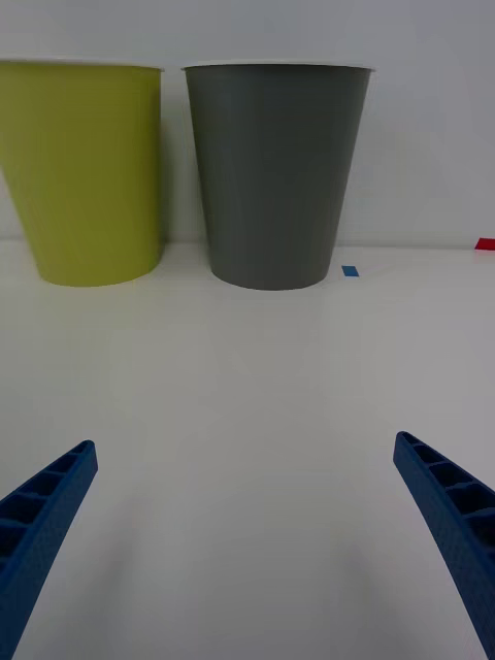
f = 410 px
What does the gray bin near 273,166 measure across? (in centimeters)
About 16.4 cm.
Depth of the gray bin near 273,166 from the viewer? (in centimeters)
Somewhere near 40.1 cm.
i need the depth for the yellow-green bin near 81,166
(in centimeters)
The yellow-green bin near 81,166 sits about 41.1 cm away.
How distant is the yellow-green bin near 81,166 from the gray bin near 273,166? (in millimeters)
~196 mm
